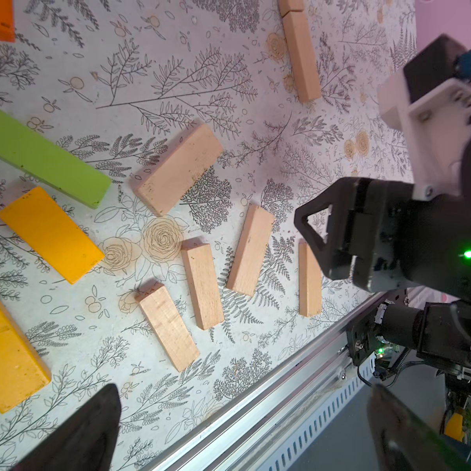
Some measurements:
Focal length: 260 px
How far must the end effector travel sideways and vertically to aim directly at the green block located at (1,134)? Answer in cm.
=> Left: 15.2 centimeters, up: 7.2 centimeters.
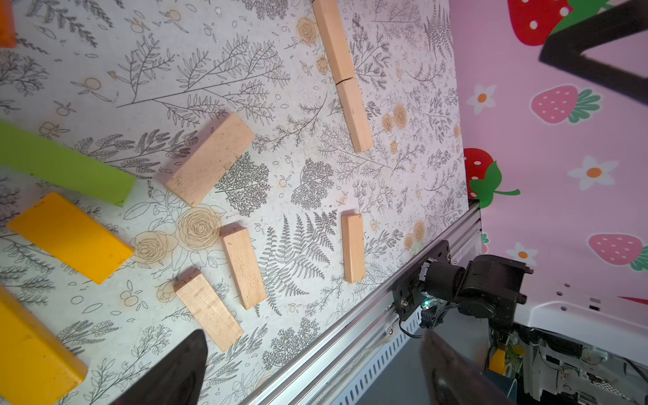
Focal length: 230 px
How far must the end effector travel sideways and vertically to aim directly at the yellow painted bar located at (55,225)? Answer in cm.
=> Left: 17.3 centimeters, up: 1.2 centimeters.
